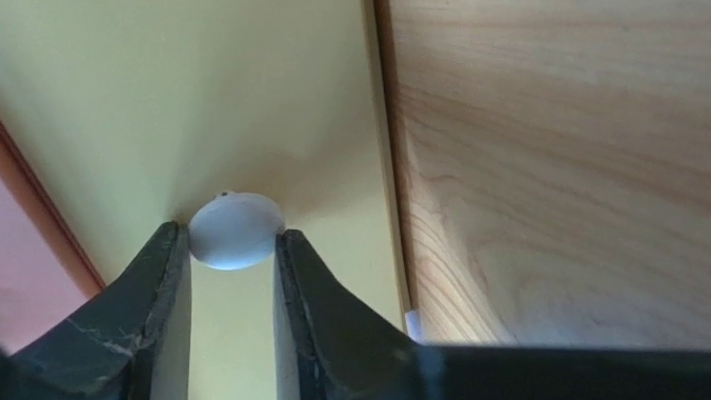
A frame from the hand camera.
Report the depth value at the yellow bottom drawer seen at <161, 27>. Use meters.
The depth is 0.115 m.
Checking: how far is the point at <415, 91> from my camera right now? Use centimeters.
Approximately 13.3 cm.
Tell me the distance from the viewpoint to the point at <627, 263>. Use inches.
Its depth is about 3.0 in.
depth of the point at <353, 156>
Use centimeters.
Maybe 15.3 cm.
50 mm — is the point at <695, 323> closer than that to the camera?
no
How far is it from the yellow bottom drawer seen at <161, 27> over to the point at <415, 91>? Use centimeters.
5.0 cm or so.
